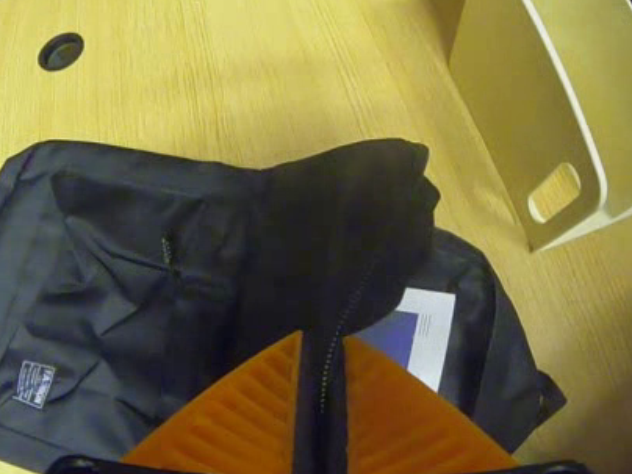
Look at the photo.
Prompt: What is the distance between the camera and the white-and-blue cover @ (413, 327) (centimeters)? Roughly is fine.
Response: 36 cm

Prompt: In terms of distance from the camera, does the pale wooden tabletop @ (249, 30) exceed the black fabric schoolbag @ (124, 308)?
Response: yes

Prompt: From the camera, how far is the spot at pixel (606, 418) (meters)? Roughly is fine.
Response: 0.37 m

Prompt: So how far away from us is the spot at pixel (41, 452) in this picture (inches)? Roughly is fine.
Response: 12 in

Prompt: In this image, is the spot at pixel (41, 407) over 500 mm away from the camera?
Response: no

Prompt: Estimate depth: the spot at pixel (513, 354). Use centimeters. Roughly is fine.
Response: 36 cm

